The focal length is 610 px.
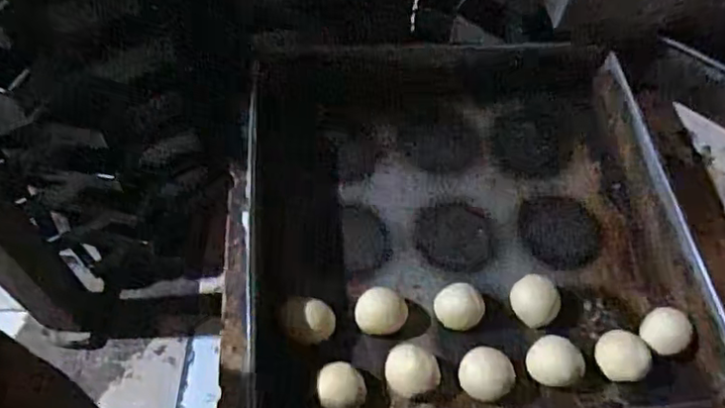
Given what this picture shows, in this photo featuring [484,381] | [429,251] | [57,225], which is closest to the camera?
[484,381]

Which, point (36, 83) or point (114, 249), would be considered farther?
point (114, 249)

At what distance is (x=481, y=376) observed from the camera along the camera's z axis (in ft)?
1.794

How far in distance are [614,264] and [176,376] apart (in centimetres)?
119.6

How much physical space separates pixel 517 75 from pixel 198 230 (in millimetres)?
973

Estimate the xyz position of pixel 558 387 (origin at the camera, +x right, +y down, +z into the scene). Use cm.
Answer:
(17.8, 16.8, 55.4)

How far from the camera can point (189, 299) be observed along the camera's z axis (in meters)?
1.657

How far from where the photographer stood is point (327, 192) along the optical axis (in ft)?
2.210

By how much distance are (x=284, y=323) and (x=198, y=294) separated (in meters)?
1.162

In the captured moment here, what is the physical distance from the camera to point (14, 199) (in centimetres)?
129.4

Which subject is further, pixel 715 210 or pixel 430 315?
pixel 715 210

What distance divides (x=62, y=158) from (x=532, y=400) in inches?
40.92

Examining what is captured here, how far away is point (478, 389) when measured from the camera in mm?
546

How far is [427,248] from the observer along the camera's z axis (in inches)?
25.38

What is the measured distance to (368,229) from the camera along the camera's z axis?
658 millimetres

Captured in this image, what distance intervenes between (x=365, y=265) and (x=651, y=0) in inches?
16.34

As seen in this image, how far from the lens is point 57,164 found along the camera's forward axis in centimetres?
122.9

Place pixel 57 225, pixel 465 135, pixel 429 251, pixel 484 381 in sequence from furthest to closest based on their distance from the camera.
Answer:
pixel 57 225
pixel 465 135
pixel 429 251
pixel 484 381

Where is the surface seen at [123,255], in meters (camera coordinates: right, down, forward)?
(-0.601, 0.131, 1.527)

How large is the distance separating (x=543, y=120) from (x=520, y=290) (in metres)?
0.234

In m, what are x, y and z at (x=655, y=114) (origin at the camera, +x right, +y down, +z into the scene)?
(0.365, -0.112, 0.758)

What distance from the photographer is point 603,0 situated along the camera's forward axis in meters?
0.665
